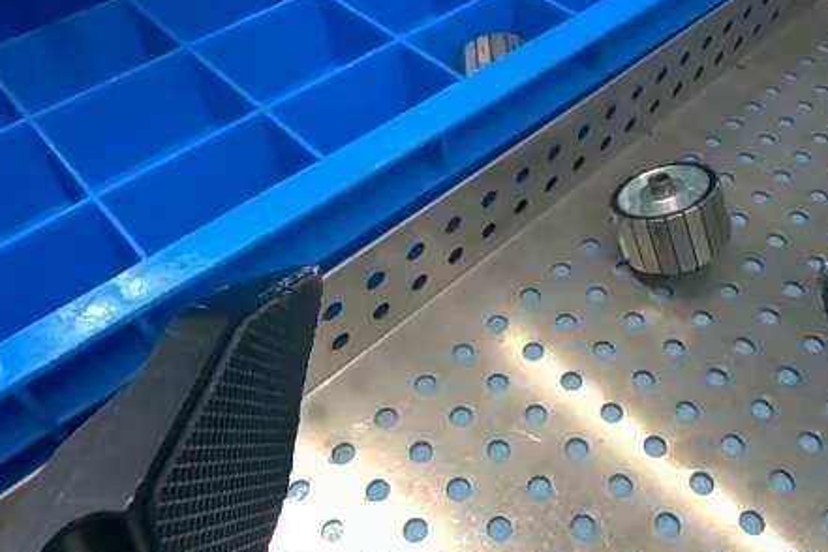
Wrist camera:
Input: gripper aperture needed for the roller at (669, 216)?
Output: Roughly 3.6 cm
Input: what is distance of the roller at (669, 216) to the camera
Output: Roughly 23.4 cm
